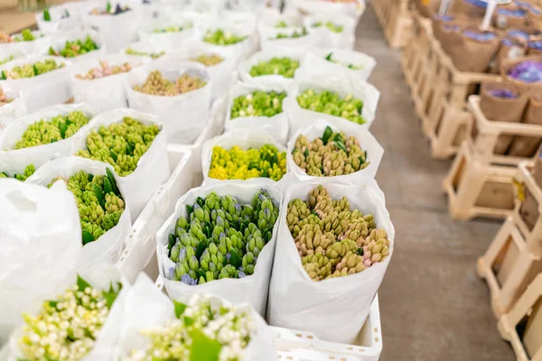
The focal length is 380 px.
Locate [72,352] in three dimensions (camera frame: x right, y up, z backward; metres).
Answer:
(-0.39, -0.34, -0.75)

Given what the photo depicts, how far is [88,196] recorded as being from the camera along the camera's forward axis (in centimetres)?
121

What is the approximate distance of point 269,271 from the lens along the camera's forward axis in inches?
44.6

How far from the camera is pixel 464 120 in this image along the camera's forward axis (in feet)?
9.18

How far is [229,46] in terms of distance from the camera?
2.45 meters

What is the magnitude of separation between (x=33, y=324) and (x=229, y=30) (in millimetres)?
2529

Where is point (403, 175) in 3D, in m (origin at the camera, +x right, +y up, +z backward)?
(1.01, 0.04, -2.86)

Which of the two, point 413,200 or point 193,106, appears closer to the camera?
point 193,106

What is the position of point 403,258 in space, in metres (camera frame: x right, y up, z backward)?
(0.76, -0.45, -2.16)

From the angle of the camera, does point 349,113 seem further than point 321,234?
Yes

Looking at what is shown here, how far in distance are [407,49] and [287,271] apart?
4.11 meters

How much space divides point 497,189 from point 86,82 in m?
2.38

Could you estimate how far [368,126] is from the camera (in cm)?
174

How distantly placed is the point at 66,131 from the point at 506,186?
2.39 metres

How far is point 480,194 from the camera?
2.35 metres

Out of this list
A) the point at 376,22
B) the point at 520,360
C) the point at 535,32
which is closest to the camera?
the point at 520,360

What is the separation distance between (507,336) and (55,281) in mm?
1862

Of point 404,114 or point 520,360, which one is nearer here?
point 520,360

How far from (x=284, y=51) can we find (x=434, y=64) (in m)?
1.52

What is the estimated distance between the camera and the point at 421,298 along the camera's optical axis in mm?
1942

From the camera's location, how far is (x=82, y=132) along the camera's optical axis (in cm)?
148

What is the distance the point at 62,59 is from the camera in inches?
80.1

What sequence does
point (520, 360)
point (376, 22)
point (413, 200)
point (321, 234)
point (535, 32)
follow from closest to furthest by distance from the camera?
point (321, 234) → point (520, 360) → point (413, 200) → point (535, 32) → point (376, 22)
